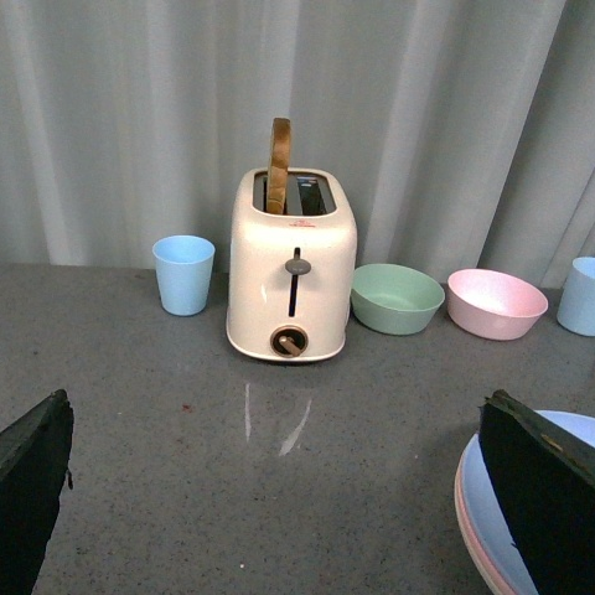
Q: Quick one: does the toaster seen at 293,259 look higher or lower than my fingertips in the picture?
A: The toaster seen at 293,259 is higher in the picture.
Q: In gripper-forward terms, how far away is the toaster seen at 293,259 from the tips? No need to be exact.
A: About 35 centimetres along the axis.
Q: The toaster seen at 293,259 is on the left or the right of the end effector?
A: Right, that's it.
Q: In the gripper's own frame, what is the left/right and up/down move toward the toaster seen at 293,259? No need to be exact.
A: You'd move 5 centimetres right and 13 centimetres down.
